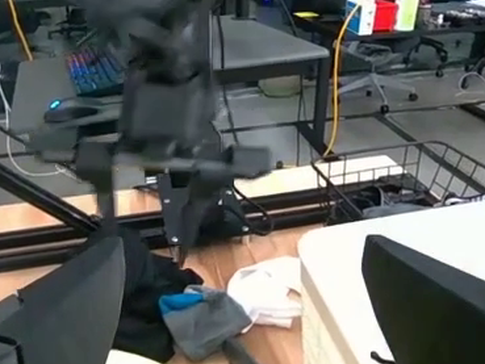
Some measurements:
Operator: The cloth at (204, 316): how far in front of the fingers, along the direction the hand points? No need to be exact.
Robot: 30 cm.
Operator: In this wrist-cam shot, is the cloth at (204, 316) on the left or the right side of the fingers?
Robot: Left.
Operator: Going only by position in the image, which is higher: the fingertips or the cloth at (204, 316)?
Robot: The fingertips.
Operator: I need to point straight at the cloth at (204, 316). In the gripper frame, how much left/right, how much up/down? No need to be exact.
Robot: 2 cm left and 26 cm down.
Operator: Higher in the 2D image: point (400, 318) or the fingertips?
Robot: The fingertips.
